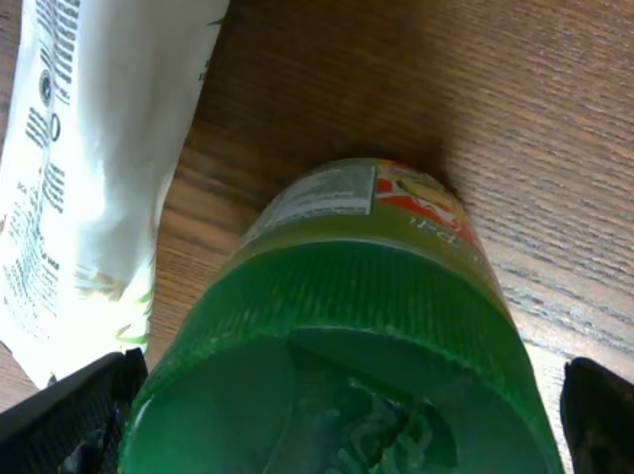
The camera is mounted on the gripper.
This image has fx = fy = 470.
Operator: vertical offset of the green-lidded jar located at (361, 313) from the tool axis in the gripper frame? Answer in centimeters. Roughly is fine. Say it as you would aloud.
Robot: up: four centimetres
